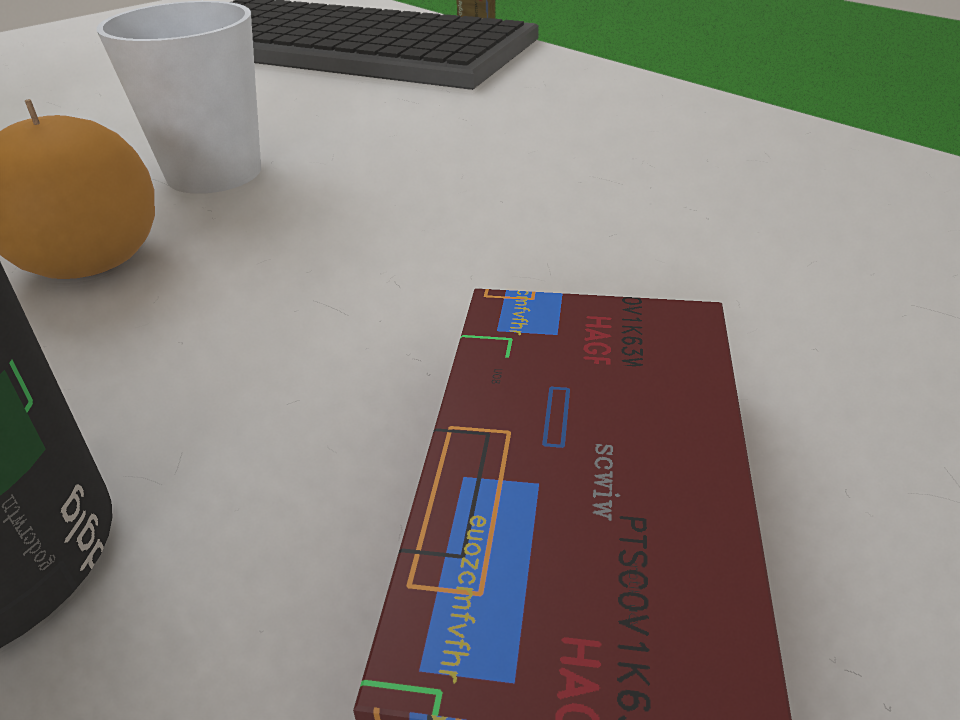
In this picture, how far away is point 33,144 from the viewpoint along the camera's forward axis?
0.32 m

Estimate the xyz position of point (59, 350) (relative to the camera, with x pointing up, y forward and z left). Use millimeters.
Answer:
(4, 322, 174)

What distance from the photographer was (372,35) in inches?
24.27

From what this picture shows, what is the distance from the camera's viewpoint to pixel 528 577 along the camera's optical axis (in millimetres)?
183

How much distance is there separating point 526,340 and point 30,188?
0.22 m

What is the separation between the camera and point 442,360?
30.9 centimetres

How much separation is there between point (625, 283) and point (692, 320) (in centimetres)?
8.9

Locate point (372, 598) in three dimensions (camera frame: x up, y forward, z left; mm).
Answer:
(-68, 222, 31)

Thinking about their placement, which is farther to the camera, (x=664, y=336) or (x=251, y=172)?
(x=251, y=172)

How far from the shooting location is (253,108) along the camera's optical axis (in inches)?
16.93

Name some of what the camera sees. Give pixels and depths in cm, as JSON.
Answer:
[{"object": "cup", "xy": [191, 89], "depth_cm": 39.4}]

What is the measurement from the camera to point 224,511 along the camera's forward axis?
250 mm

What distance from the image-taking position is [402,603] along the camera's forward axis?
0.586 ft

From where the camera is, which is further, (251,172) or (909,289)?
(251,172)

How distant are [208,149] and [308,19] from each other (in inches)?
11.70

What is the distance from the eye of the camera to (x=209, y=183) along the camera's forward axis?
0.43m

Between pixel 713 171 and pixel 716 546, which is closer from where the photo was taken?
pixel 716 546

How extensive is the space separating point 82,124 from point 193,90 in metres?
0.07
